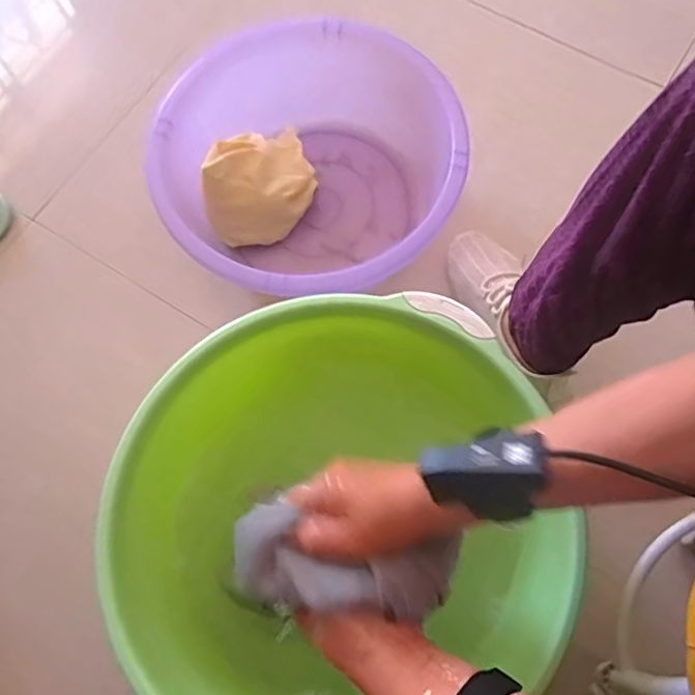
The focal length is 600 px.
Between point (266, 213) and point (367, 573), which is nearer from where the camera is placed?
point (367, 573)

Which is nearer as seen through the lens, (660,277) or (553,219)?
(660,277)

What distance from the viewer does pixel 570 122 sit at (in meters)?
0.79

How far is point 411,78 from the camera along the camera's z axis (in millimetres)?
697

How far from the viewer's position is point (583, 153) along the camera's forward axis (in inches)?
30.16

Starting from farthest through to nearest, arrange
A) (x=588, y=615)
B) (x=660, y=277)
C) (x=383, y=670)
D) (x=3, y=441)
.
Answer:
(x=3, y=441), (x=588, y=615), (x=660, y=277), (x=383, y=670)

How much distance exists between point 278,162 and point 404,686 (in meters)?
0.57

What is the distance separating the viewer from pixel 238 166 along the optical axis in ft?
2.27

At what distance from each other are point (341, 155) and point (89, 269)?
34.2 cm

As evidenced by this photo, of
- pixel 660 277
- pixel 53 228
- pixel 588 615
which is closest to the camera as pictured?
pixel 660 277

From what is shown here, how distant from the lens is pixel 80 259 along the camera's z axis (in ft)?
2.48

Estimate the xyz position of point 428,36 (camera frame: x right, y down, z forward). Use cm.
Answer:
(10.8, -41.1, 81.0)

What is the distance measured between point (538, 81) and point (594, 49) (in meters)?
0.09

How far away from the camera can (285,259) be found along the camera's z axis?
73.7cm

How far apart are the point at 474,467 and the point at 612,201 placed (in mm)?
221

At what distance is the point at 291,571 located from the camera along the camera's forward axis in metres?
0.39

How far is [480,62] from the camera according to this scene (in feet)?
2.64

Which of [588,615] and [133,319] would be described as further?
[133,319]

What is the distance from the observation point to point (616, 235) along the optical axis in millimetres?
412

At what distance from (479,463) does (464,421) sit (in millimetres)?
247

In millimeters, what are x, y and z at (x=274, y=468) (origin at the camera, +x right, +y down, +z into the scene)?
(-70, 118, 586)

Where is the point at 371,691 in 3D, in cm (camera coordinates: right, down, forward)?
(1.5, 21.5, 36.9)

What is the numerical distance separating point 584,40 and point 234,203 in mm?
526
